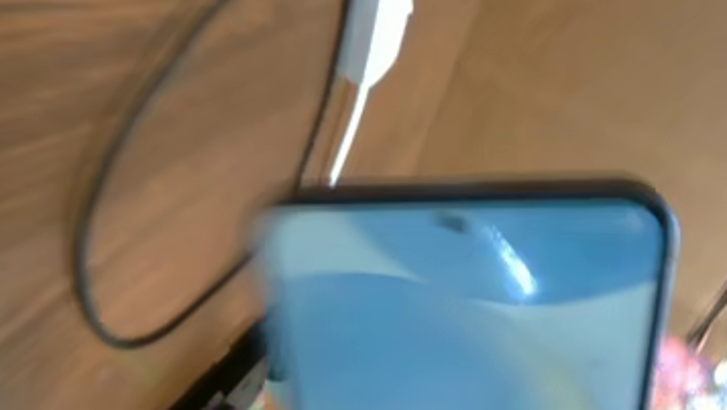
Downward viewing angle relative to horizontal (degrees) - 12 degrees
